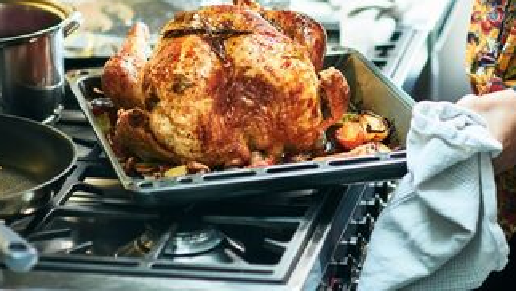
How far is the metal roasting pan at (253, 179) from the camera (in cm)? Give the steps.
Opposite edges: (93, 133), (413, 105)
Real size ≈ 35.9 cm
Size in pixels = √((413 - 93)² + (133 - 105)²) = 321 px
Focal length ≈ 1390 px
Depth = focal length × real size / size in pixels = 1390 × 35.9 / 321 = 155.5 cm
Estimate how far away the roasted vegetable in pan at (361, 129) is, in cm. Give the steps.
Opposite edges: (331, 136), (388, 123)
Real size ≈ 7.3 cm
Size in pixels = √((388 - 331)² + (136 - 123)²) = 58 px
Depth = focal length × real size / size in pixels = 1390 × 7.3 / 58 = 174.9 cm
